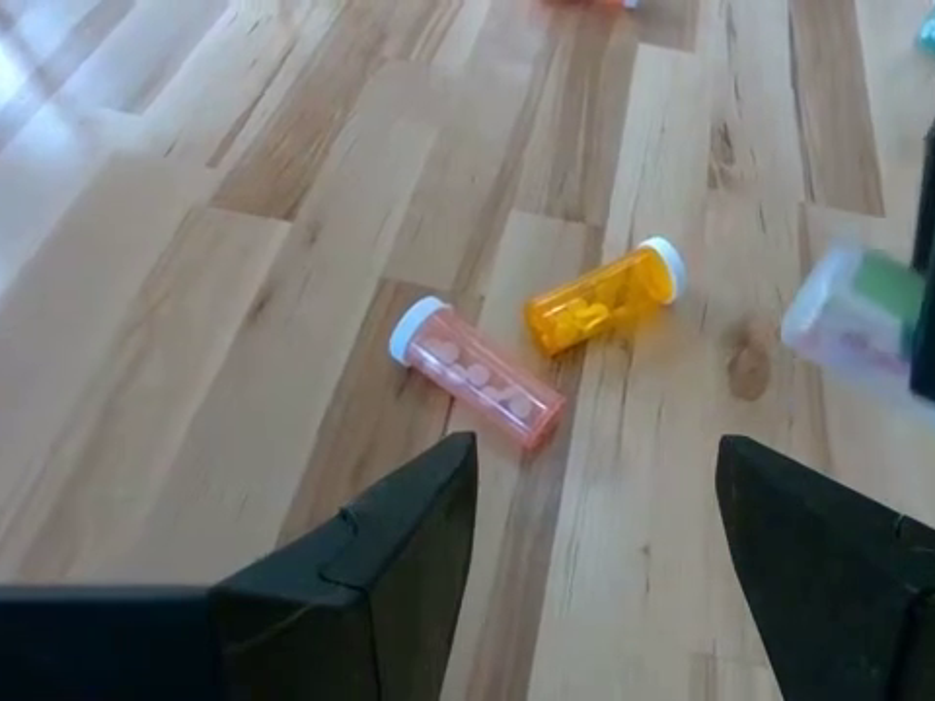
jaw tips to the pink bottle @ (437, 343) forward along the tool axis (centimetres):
11.8
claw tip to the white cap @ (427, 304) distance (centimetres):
13.4
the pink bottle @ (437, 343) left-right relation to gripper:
left
